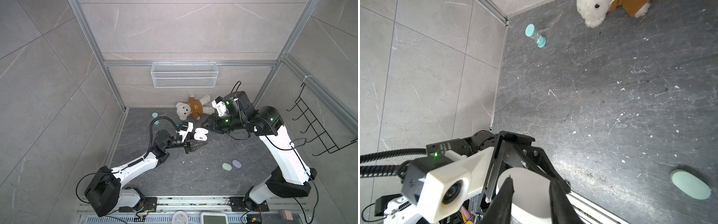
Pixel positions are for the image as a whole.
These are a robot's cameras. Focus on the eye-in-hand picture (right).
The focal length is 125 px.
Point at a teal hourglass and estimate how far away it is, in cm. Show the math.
Location: (535, 35)
Edge pixels: (526, 27), (545, 45)
Apparent size = √((545 - 526)² + (45 - 27)²) = 26 px
Physical size ≈ 10.8 cm
Distance = focal length · physical size / apparent size = 125 · 10.8 / 26 = 51.9 cm
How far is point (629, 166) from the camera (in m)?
0.36
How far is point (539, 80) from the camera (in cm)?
57.6
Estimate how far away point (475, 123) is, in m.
0.76
